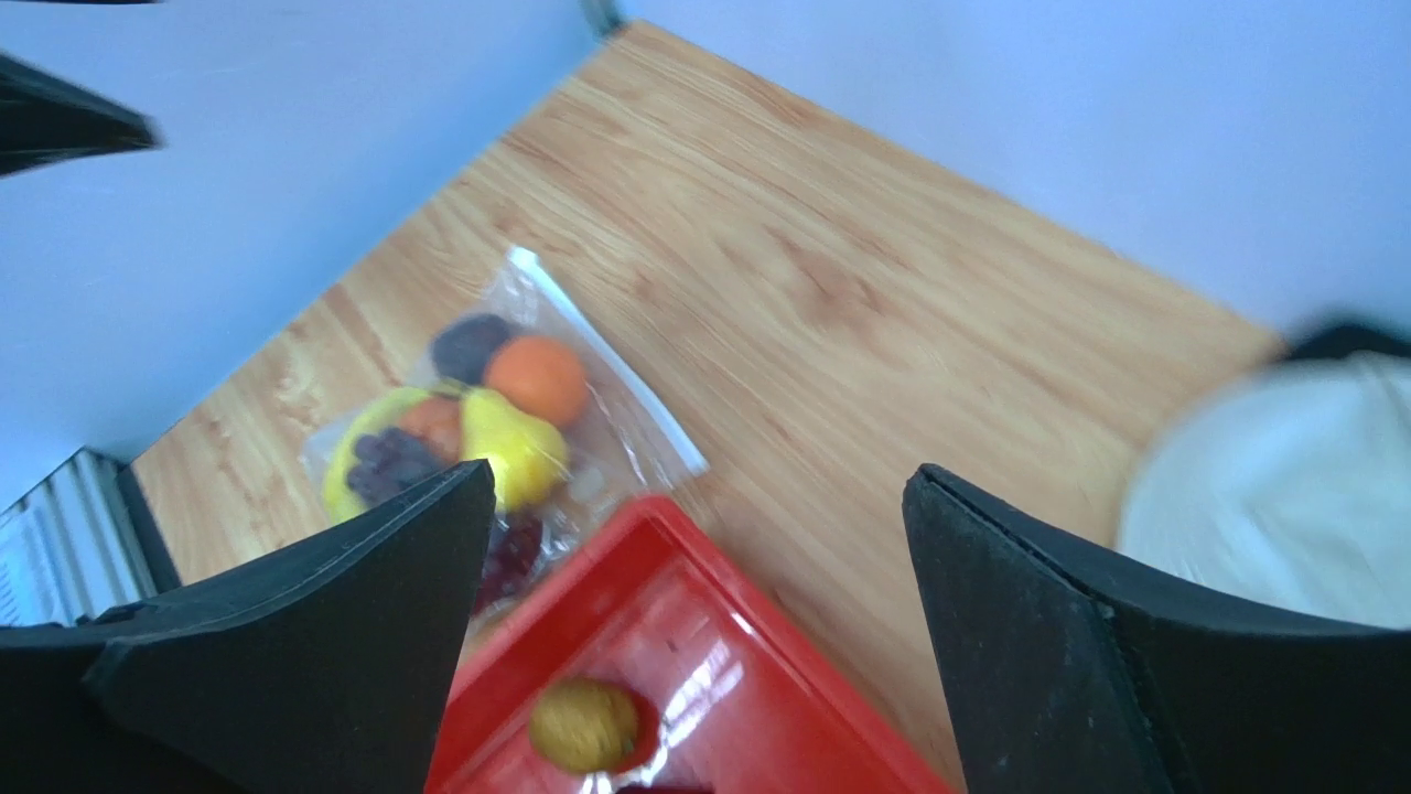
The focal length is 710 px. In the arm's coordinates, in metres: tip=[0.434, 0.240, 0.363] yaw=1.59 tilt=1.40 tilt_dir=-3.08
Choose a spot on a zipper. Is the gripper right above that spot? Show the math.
Zipper: pixel (622, 373)
Where the gripper would land: (819, 671)
Error right in the picture ≈ -0.147 m
Error up in the picture ≈ 0.247 m
Picture right, in the arm's axes = (cos(yaw), sin(yaw)) = (cos(1.59), sin(1.59)) = (-0.019, 1.000)
Picture up, in the arm's axes = (-sin(yaw), cos(yaw)) = (-1.000, -0.019)
Move = error right × picture right + error up × picture up = -0.147 × (-0.019, 1.000) + 0.247 × (-1.000, -0.019) = (-0.244, -0.152) m
Goal = tip + move = (0.434, 0.240) + (-0.244, -0.152) = (0.190, 0.088) m
Distance to move = √((-0.244)² + (-0.152)²) = 0.287 m
Lined up (within 0.02 m)? 0.287 ≥ 0.02, so no
